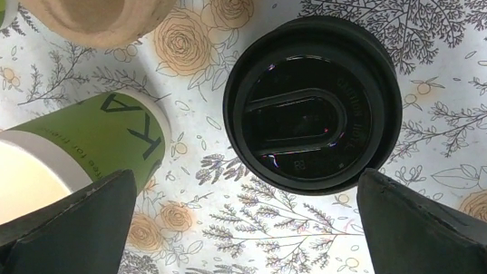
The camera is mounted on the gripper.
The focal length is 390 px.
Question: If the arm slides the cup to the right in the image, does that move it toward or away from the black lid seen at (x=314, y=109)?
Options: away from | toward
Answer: toward

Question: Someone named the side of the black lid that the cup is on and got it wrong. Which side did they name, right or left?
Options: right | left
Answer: right

